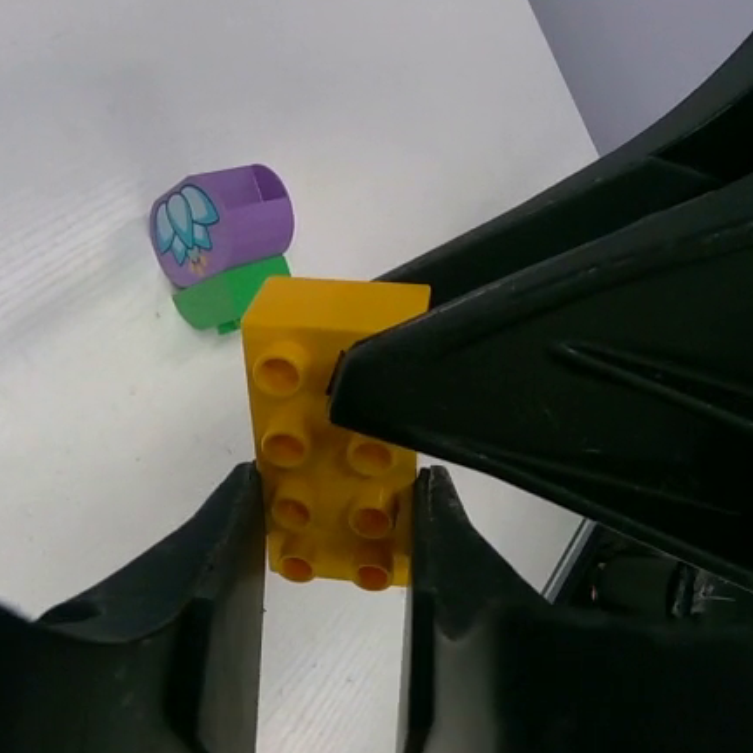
For it to be horizontally centred in the picture, the purple lego at x=225, y=220 would have to travel to the right.
Along the image's vertical axis, the purple lego at x=225, y=220 is displaced from the yellow brick at x=337, y=487 in this direction: up.
the purple lego at x=225, y=220 is the destination; in depth from the camera, the yellow brick at x=337, y=487 goes farther
